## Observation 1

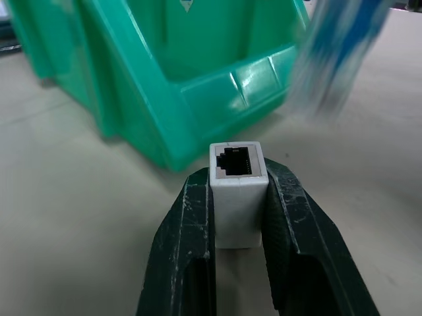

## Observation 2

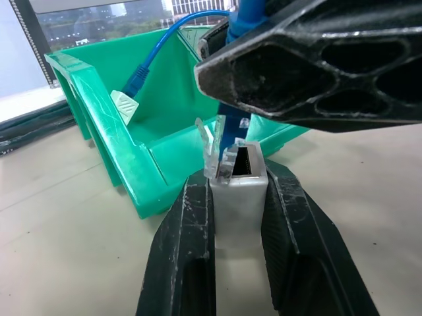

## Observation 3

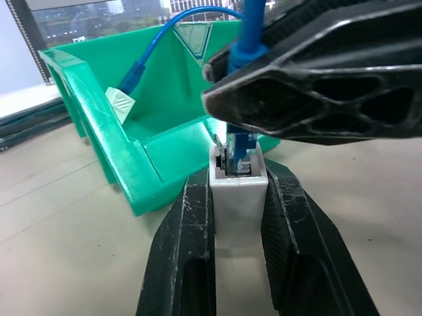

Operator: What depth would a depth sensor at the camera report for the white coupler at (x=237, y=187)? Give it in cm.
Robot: That's 7.3 cm.
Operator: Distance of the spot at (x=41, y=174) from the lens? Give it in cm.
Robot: About 17.7 cm from the camera.
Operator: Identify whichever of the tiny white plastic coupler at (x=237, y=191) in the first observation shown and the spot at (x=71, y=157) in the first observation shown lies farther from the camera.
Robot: It would be the spot at (x=71, y=157) in the first observation shown.
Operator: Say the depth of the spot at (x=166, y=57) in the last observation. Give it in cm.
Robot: About 22.3 cm.
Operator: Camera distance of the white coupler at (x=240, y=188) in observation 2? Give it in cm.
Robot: It's about 7.2 cm away.
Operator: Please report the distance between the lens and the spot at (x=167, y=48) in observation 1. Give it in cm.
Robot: It's 20.5 cm away.
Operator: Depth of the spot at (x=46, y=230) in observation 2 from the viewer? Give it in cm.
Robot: About 13.1 cm.
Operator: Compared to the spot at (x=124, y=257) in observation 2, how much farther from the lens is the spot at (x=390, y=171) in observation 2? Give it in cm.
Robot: by 2.3 cm
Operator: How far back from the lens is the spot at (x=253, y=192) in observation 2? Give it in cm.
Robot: Roughly 7.3 cm.
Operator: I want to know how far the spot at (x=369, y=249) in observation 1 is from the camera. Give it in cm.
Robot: 9.3 cm, roughly.
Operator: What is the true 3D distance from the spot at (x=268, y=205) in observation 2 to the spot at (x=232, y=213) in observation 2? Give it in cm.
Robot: That's roughly 1.2 cm.
